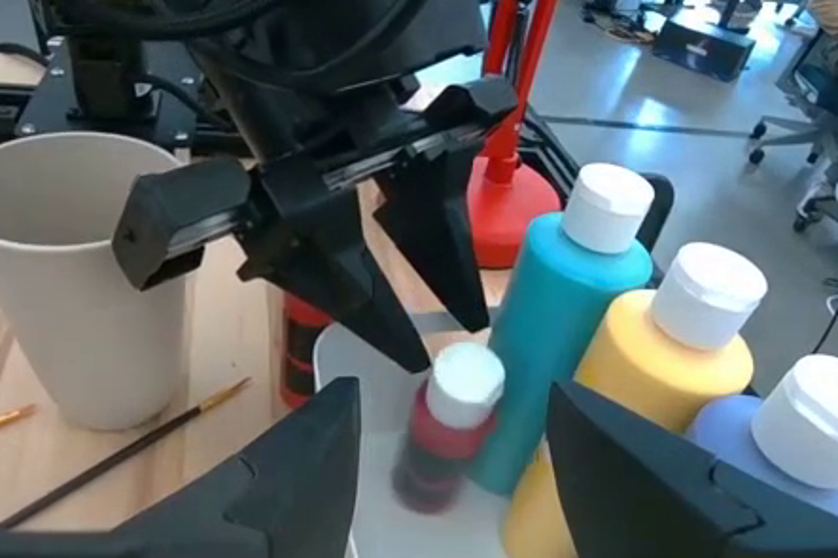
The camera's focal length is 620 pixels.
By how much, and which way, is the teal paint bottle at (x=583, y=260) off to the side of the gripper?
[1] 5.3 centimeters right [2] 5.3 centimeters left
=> [1] 5.3 centimeters right
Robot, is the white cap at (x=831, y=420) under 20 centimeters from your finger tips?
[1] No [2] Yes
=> [2] Yes
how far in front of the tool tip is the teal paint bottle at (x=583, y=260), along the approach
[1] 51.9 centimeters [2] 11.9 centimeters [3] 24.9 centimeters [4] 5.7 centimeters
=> [2] 11.9 centimeters
